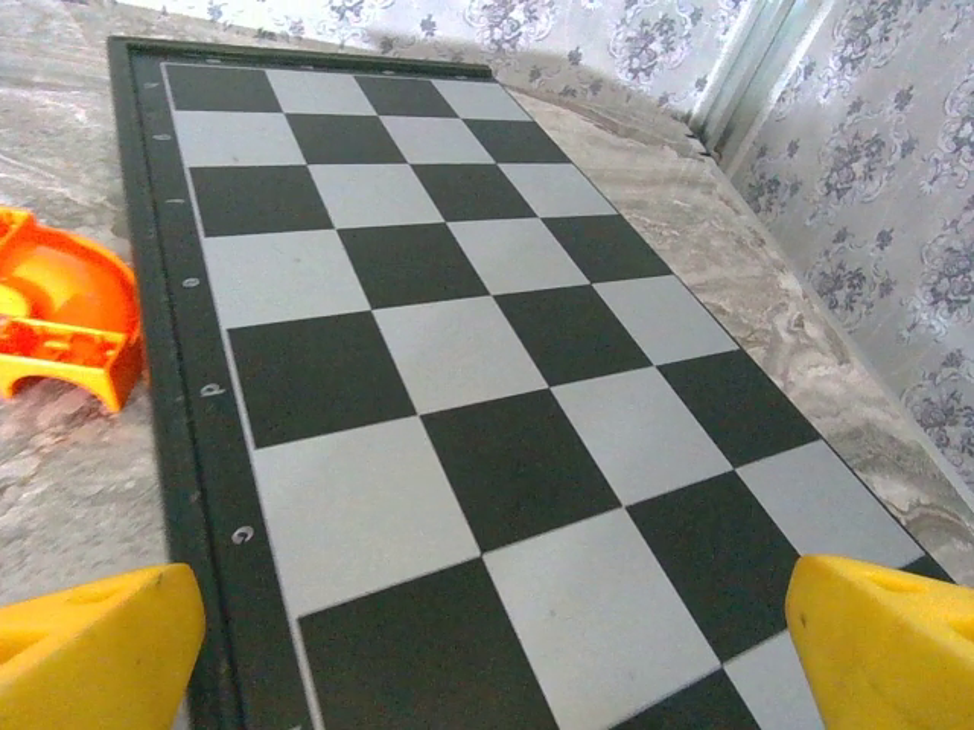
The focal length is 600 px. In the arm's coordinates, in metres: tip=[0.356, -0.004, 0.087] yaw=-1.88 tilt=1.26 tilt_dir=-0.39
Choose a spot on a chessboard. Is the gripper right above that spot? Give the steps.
Chessboard: pixel (458, 350)
Where the gripper would land: (460, 659)
Gap right in the image: about -0.003 m
Gap up in the image: about 0.083 m
Image right, in the arm's axes = (cos(yaw), sin(yaw)) = (cos(-1.88), sin(-1.88)) = (-0.304, -0.953)
Image up, in the arm's axes = (-sin(yaw), cos(yaw)) = (0.953, -0.304)
Move = gap right * image right + gap up * image up = -0.003 * (-0.304, -0.953) + 0.083 * (0.953, -0.304) = (0.080, -0.022) m
Goal = tip + move = (0.356, -0.004) + (0.080, -0.022) = (0.436, -0.026) m
Length of the move = sqrt(0.080^2 + (-0.022)^2) = 0.083 m
Lined up (within 0.02 m)? 0.083 >= 0.02, so no
